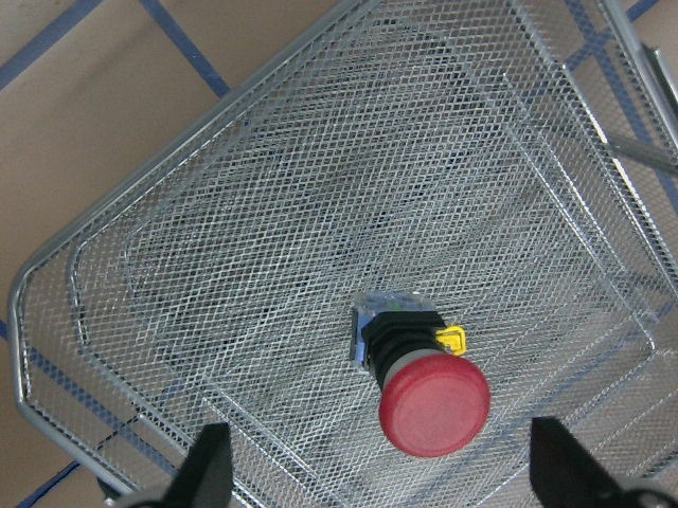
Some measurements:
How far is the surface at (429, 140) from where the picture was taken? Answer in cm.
27.6 centimeters
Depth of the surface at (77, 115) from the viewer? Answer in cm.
33.0 centimeters
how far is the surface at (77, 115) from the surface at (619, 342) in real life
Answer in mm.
399 millimeters
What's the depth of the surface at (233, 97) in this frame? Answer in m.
0.189 meters
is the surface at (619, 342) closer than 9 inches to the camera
No
